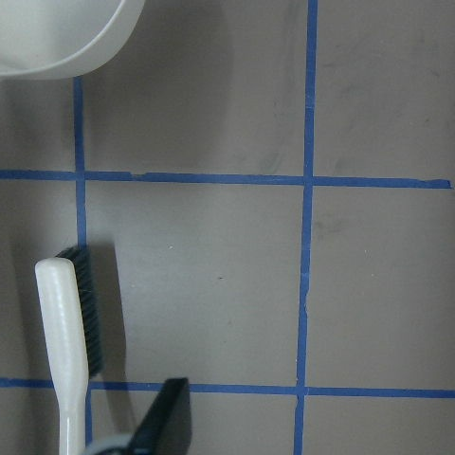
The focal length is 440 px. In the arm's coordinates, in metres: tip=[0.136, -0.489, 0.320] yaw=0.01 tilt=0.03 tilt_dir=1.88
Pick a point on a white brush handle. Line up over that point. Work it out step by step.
White brush handle: pixel (55, 272)
Spot straight below the gripper: (304, 261)
Gap right in the picture ≈ -0.243 m
Gap up in the picture ≈ 0.000 m
Picture right, in the arm's axes = (cos(yaw), sin(yaw)) = (cos(0.01), sin(0.01)) = (1.000, 0.010)
Picture up, in the arm's axes = (-sin(yaw), cos(yaw)) = (-0.010, 1.000)
Move = gap right × picture right + gap up × picture up = -0.243 × (1.000, 0.010) + 0.000 × (-0.010, 1.000) = (-0.243, -0.002) m
New position = tip + move = (0.136, -0.489) + (-0.243, -0.002) = (-0.107, -0.491) m
Length of the move = √((-0.243)² + (-0.002)²) = 0.243 m
Lined up to begin with (within 0.02 m)? 0.243 ≥ 0.02, so no
